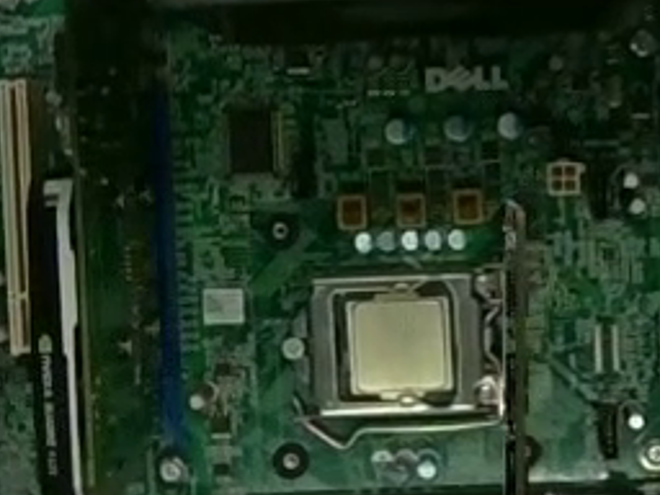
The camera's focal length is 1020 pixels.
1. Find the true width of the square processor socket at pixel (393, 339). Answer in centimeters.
5.3
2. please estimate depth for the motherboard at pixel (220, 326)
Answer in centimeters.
33.0
